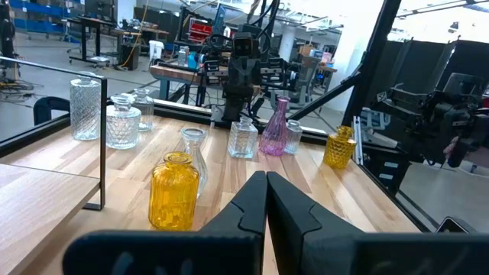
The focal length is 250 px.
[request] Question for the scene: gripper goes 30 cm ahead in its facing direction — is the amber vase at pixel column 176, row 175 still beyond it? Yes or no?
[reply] No
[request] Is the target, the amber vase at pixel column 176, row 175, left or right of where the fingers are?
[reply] left
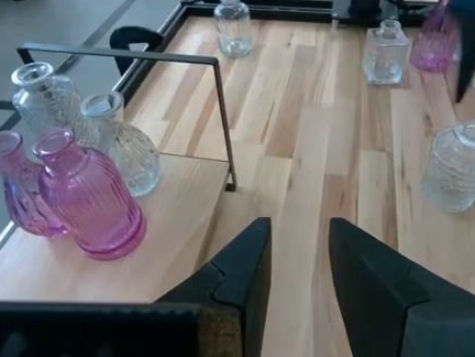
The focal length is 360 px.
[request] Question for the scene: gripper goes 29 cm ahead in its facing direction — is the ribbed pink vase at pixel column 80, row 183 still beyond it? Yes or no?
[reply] No
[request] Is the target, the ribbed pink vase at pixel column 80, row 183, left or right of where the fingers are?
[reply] left
